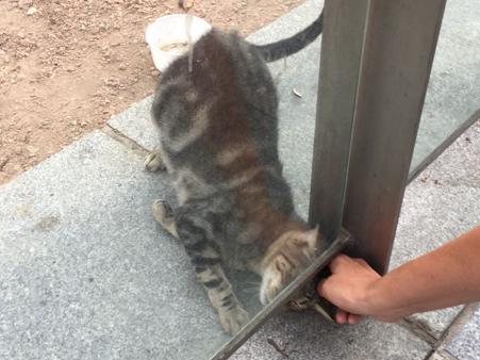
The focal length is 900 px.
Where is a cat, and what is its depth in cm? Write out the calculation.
Pixel: (231, 167)
Edges: (215, 30), (244, 324)
Size in the image = sqrt((244 - 215)^2 + (324 - 30)^2) = 295 px
True size ≈ 44.9 cm
Distance from the camera = focal length * true size / size in the image = 900 * 44.9 / 295 = 137.0 cm
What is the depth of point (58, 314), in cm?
129.3
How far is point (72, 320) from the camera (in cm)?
128.4
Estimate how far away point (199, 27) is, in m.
1.27
